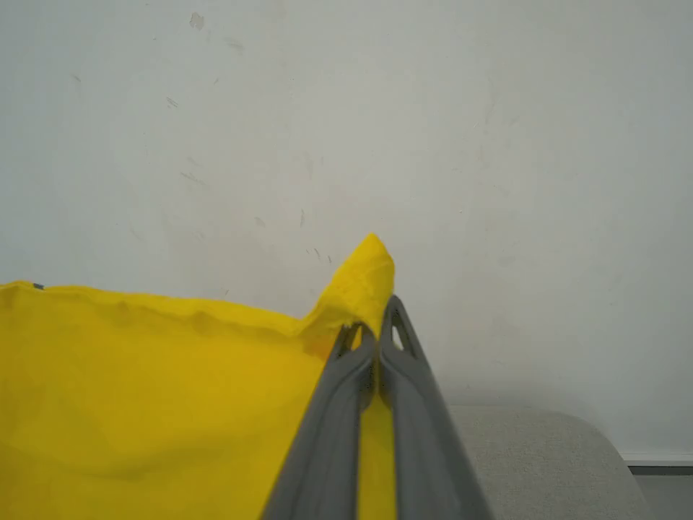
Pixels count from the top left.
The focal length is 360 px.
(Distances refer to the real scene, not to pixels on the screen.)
I want to know how far the spot at pixel (496,79) is from the spot at pixel (59,159).
Approximately 593 mm
camera to the spot at pixel (40,29) distance pls
Approximately 434 mm
What's the z-distance of the spot at pixel (59,159) from the camera?
Approximately 522 mm
Please tell me the depth of the spot at pixel (496,79) as seen from the camera.
Approximately 391 mm
Need the closer of the spot at pixel (522,414) and the spot at pixel (139,266) to the camera.
The spot at pixel (522,414)
what's the real distance the spot at pixel (297,305) to the spot at pixel (590,334)
Approximately 485 mm
How far is the spot at pixel (590,334) from where the picture was taken?
Approximately 544 mm
Need depth of the spot at pixel (297,305) from the camera.
Approximately 597 mm
